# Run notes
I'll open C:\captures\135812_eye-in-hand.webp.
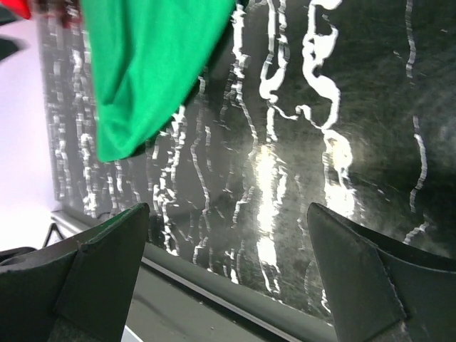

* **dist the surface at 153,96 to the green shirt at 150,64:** 1.4 inches
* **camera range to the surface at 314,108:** 7.7 inches
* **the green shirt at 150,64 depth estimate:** 12.1 inches
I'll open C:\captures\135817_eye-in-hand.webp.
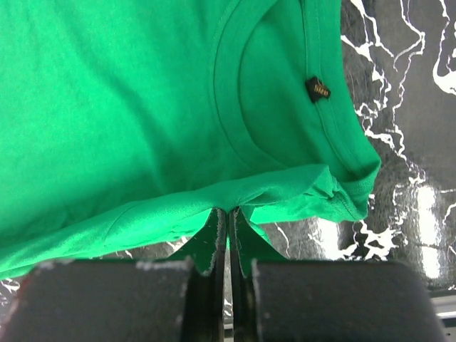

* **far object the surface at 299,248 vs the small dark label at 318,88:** the surface at 299,248
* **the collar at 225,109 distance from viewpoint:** 8.6 inches
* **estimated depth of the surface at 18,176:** 10.9 inches
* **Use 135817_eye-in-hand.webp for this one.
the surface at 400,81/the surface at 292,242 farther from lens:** the surface at 292,242
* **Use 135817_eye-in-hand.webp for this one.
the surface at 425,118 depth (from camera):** 8.2 inches
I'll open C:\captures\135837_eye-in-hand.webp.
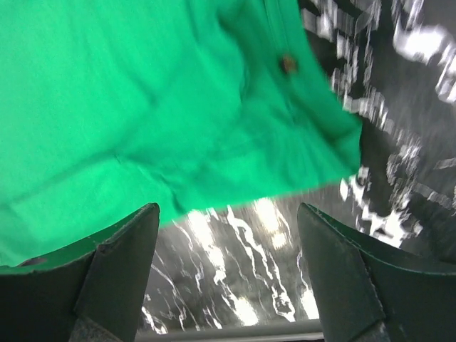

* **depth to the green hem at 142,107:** 11.5 inches
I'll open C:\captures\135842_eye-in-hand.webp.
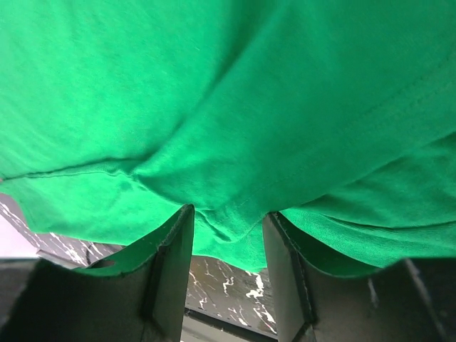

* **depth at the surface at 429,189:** 4.4 inches
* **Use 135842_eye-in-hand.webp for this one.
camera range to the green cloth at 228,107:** 5.3 inches
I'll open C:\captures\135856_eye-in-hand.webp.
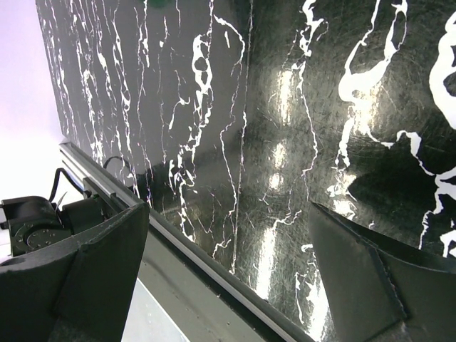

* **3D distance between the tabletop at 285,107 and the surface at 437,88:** 3.1 inches
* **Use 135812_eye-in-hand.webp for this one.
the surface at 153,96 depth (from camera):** 12.4 inches
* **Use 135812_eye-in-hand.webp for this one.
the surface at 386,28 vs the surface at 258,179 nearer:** the surface at 386,28
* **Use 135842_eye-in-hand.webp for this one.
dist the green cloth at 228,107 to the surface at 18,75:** 7.5 inches
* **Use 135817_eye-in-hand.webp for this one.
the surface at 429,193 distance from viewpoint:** 9.5 inches
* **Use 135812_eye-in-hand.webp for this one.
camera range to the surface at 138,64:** 12.8 inches
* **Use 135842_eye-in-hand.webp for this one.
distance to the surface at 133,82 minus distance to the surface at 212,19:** 1.8 inches
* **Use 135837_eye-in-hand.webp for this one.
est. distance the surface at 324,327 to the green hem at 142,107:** 10.2 inches
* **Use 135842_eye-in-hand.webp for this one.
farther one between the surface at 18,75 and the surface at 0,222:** the surface at 0,222
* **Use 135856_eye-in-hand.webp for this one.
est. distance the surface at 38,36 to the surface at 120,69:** 16.1 inches
